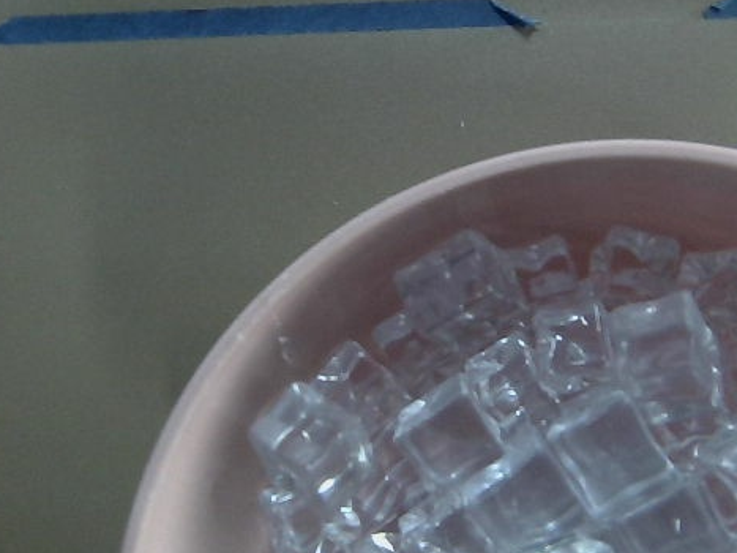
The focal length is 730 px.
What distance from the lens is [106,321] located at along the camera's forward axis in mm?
258

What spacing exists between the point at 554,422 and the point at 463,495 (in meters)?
0.03

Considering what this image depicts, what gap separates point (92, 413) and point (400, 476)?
123 millimetres

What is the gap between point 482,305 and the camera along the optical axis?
0.621 ft

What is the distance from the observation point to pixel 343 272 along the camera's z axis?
15.9 centimetres

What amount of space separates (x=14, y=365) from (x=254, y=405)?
0.422ft

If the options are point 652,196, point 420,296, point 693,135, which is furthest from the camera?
point 693,135

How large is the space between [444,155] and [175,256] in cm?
9.8

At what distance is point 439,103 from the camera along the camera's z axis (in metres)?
0.24

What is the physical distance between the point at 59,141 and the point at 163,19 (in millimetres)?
56

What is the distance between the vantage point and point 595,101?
0.780 feet

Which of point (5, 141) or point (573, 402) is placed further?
point (5, 141)

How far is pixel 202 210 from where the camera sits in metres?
0.25

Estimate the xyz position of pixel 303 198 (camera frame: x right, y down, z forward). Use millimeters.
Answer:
(-22, -27, 250)

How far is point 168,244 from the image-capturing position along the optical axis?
0.839 feet

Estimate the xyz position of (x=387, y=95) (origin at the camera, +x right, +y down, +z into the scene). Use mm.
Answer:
(6, -61, 247)

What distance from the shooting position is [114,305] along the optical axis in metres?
0.26

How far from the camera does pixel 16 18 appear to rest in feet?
0.86

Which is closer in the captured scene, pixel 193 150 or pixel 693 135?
pixel 693 135

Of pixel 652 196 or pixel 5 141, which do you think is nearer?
pixel 652 196

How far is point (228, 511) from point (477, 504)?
0.06 m

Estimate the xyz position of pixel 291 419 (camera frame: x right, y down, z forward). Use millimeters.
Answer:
(-19, 36, 186)

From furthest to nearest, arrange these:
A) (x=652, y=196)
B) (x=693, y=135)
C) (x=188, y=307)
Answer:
(x=188, y=307)
(x=693, y=135)
(x=652, y=196)
